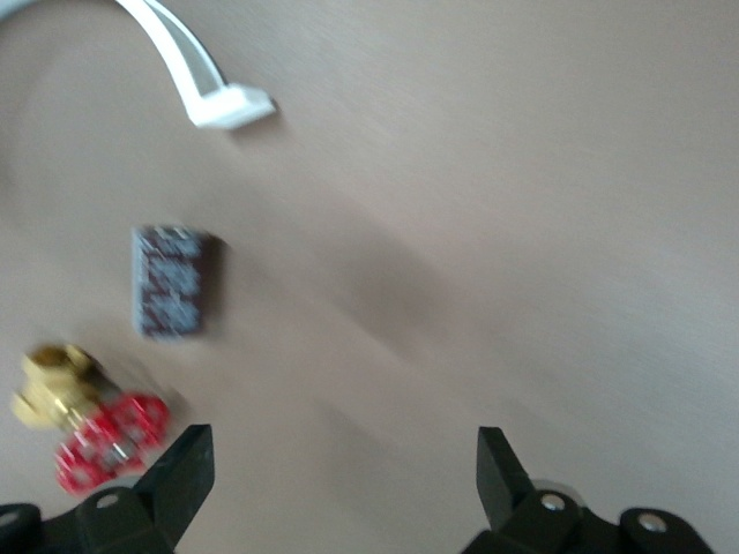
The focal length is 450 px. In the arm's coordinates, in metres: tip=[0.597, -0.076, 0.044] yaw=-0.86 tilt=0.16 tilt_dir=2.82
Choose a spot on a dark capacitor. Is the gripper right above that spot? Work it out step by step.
Dark capacitor: pixel (174, 283)
Going straight down, the gripper lands at: (366, 393)
Offset right in the picture ≈ -0.079 m
Offset up in the picture ≈ 0.057 m
Picture right, in the arm's axes = (cos(yaw), sin(yaw)) = (cos(-0.86), sin(-0.86)) = (0.652, -0.758)
Picture up, in the arm's axes = (-sin(yaw), cos(yaw)) = (0.758, 0.652)
Move = offset right * picture right + offset up * picture up = -0.079 * (0.652, -0.758) + 0.057 * (0.758, 0.652) = (-0.008, 0.097) m
Goal = tip + move = (0.597, -0.076) + (-0.008, 0.097) = (0.589, 0.021) m
Distance to move = sqrt((-0.008)^2 + 0.097^2) = 0.097 m
Lined up (within 0.02 m)? 0.097 >= 0.02, so no
